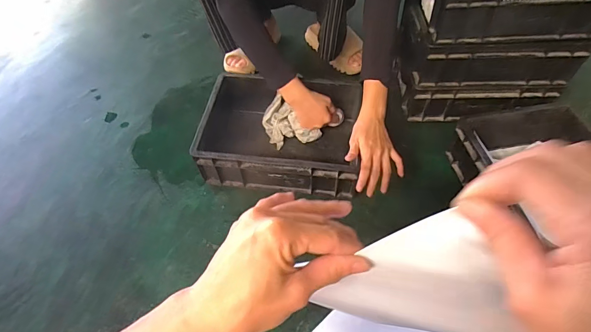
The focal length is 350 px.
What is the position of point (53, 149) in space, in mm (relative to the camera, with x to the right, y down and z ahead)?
(-592, -41, 864)

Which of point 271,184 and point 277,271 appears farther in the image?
point 271,184

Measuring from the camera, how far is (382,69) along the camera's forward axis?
2.360ft

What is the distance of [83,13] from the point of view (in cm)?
138.6

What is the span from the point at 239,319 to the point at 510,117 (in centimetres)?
72.3

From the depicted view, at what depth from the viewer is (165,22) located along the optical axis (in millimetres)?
1269

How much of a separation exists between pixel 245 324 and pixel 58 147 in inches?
34.34

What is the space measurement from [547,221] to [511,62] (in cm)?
72.9

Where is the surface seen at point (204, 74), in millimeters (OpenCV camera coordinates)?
(-275, -278, 1071)

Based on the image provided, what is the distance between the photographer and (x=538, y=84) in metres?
0.78

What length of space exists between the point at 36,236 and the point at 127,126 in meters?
0.34

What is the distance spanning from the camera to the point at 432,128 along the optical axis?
88.9 centimetres

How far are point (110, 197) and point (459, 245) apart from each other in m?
0.74

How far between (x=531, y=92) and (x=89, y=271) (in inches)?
39.41

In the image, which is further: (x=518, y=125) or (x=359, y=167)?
(x=518, y=125)

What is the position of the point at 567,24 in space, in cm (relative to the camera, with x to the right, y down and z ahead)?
(51.6, -26.9, 67.1)

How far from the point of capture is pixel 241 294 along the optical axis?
20.4 centimetres

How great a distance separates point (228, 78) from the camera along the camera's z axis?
84.5 cm

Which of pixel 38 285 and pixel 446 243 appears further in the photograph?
pixel 38 285

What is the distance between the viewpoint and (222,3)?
2.380ft

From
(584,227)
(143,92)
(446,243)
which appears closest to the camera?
(584,227)

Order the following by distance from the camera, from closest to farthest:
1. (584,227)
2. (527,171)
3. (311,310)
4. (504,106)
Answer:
1. (584,227)
2. (527,171)
3. (311,310)
4. (504,106)

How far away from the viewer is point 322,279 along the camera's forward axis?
23.0 cm
